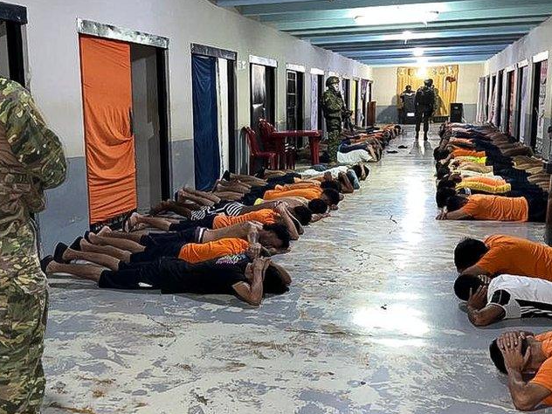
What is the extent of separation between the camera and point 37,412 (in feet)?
6.47

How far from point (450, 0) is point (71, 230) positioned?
18.8 feet

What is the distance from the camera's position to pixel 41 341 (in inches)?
76.9

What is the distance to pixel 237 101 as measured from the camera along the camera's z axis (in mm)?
9266

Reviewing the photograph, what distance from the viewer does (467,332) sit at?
11.0ft

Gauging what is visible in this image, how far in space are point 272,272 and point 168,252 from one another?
886 mm

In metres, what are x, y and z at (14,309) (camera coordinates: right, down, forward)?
(-0.81, 0.32, 1.85)

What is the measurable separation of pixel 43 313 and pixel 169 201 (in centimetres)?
431

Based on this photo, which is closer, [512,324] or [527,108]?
[512,324]

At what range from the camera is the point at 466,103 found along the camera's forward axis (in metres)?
26.1

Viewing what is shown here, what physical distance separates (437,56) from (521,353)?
18584 mm

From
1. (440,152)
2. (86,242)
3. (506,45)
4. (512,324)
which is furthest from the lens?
(506,45)

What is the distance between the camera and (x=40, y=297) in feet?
6.31

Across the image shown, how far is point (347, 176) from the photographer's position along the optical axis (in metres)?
7.86

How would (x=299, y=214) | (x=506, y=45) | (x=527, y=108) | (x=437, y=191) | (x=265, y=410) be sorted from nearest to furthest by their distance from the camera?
(x=265, y=410)
(x=299, y=214)
(x=437, y=191)
(x=527, y=108)
(x=506, y=45)

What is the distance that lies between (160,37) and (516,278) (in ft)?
14.9

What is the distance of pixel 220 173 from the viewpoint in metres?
8.79

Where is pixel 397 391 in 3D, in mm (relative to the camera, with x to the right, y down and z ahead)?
(518, 789, 2661)

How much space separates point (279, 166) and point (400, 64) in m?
16.0

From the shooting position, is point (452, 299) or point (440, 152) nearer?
point (452, 299)

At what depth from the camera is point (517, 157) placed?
9697mm

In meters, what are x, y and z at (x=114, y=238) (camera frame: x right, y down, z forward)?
(-1.26, 0.24, 4.72)

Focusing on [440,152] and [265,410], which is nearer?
[265,410]
